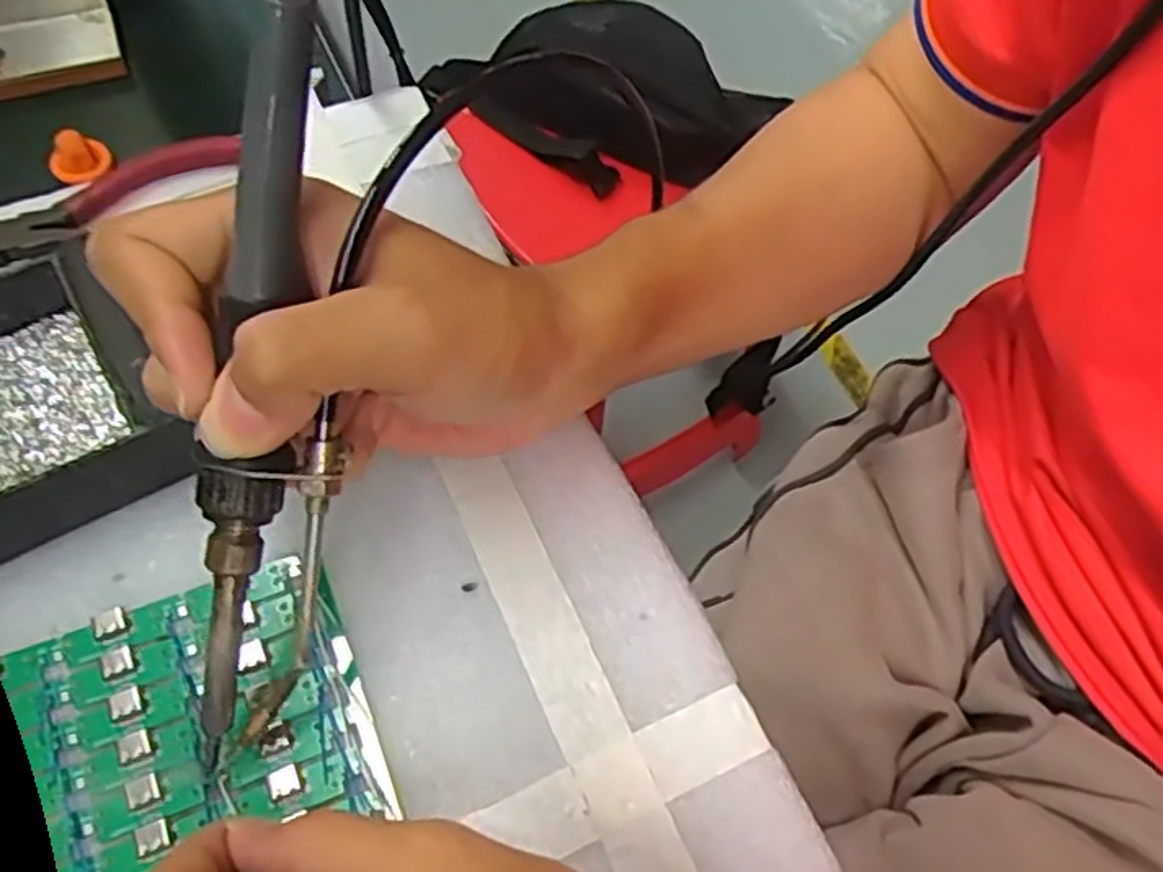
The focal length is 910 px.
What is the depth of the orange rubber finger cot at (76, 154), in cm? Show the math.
Edge pixels: (47, 161), (114, 161)
Physical size ≈ 2.4 cm
Size in the image = 114 - 47 = 67 px
Depth = focal length · physical size / size in the image = 910 · 2.4 / 67 = 32.6 cm
